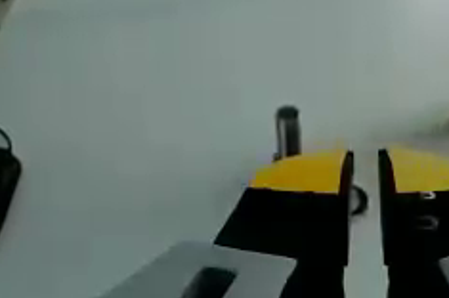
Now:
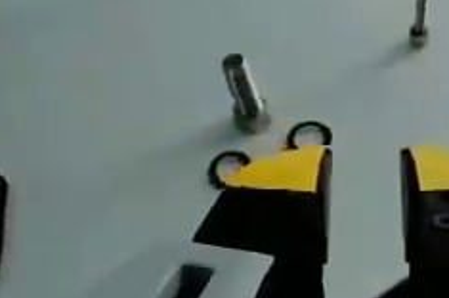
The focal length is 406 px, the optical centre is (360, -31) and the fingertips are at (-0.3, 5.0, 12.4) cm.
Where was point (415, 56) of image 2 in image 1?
out of view
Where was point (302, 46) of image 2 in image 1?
[350, 106]
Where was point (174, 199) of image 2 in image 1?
[194, 219]
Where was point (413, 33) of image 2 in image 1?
out of view
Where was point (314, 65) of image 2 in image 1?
[359, 127]
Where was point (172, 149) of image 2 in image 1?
[201, 176]
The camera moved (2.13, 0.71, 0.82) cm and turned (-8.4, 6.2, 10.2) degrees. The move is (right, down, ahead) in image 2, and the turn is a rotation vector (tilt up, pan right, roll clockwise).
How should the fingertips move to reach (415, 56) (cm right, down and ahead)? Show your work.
Match in image 1: out of view, so can't triangulate
Depth by eye: about 36.1 cm
Right of the camera: about 5.0 cm
Down from the camera: about 7.9 cm
From the fingertips = (right, down, depth) - fingertips = (5.0, 7.9, 36.1) - (-0.3, 5.0, 12.4) = (5.3, 2.9, 23.7) cm
Between the fingers? no
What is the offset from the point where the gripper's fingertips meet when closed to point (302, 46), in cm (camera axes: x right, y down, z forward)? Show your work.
Match in image 1: (350, 106)
Lens distortion: small
Without the rotation = (350, 106) rotated by (8.4, -6.2, -10.2) degrees = (326, 47)
Parallax in x = 326 - 302 = 24 px
Pixels from centre = 326 - 360 = -34 px
Depth = (focal length * move right - pixels from centre * move ahead) / parallax = (406 * 2.13 - (-34) * 0.82) / 24 = (864.78 - (-27.88)) / 24 = 892.66 / 24 = 37.2 cm
Right of the camera: about -5.4 cm
Down from the camera: about 7.2 cm
From the fingertips = (right, down, depth) - fingertips = (-5.4, 7.2, 37.2) - (-0.3, 5.0, 12.4) = (-5.1, 2.2, 24.8) cm
Between the fingers? no
